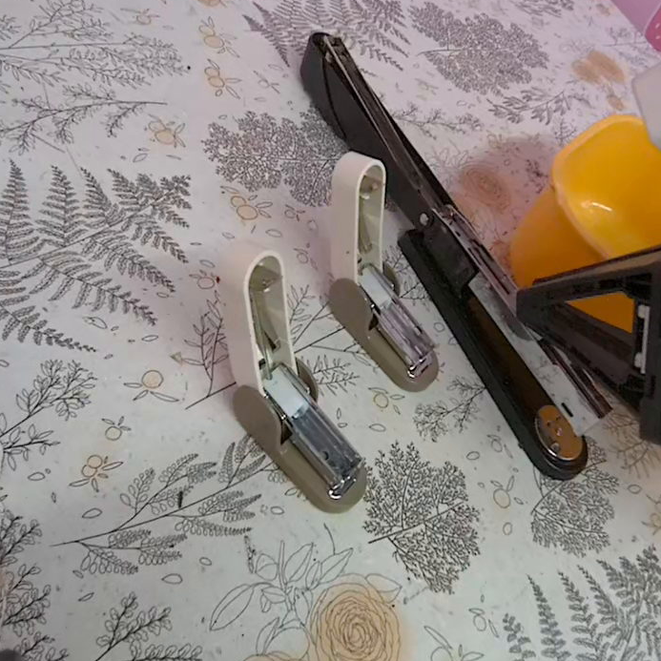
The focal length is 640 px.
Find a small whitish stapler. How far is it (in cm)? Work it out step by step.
Position in the image: (362, 293)
Edges: (336, 164), (398, 384)
Size in pixels = √((398 − 336)² + (384 − 164)²) = 229 px
Actual size ≈ 10.5 cm
Distance = focal length × actual size / size in pixels = 640 × 10.5 / 229 = 29.3 cm
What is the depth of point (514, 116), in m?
0.500
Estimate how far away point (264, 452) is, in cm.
27.3
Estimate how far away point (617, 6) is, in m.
0.785
